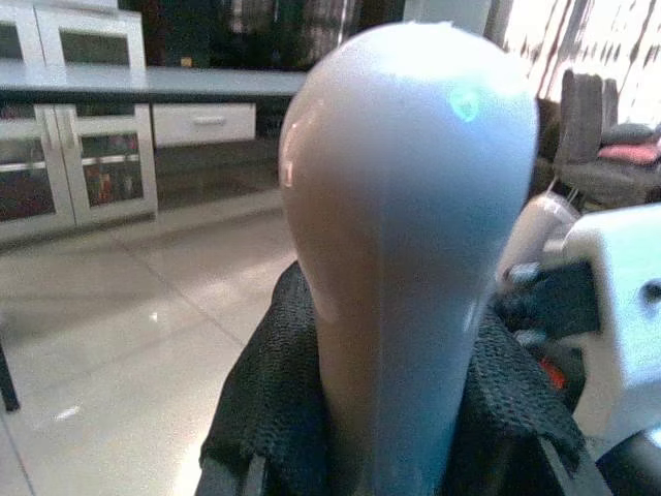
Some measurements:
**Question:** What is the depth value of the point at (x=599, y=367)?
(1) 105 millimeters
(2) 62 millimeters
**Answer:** 1

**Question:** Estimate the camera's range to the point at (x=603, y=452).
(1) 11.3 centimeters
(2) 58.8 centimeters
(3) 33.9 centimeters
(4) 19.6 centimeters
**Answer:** 1

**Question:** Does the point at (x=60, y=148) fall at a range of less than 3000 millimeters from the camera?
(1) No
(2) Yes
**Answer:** 2

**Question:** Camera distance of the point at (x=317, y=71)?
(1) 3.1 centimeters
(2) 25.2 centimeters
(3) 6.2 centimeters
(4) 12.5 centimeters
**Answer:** 3

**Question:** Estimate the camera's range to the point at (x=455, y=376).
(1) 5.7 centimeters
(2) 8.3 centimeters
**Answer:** 1

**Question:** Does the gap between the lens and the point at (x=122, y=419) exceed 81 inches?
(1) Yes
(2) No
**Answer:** 2

